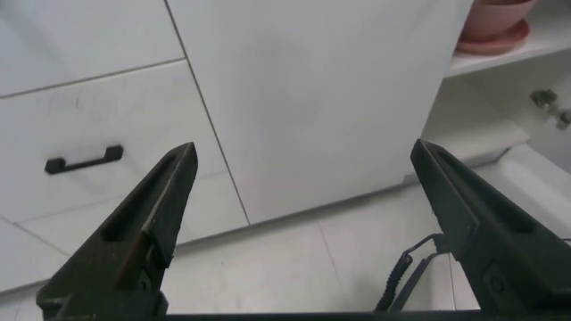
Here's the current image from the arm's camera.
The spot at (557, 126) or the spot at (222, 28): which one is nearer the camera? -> the spot at (222, 28)
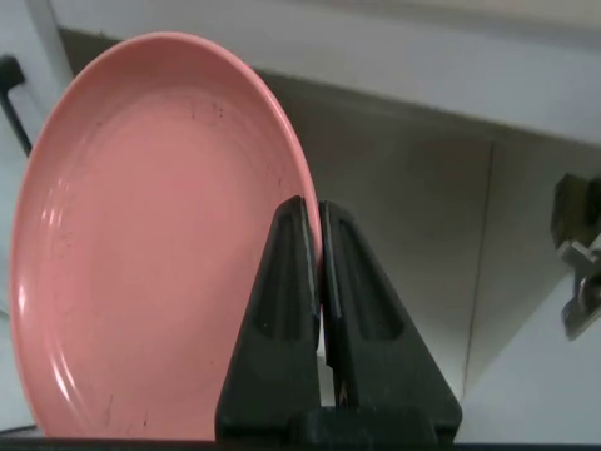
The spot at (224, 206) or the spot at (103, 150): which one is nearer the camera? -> the spot at (224, 206)
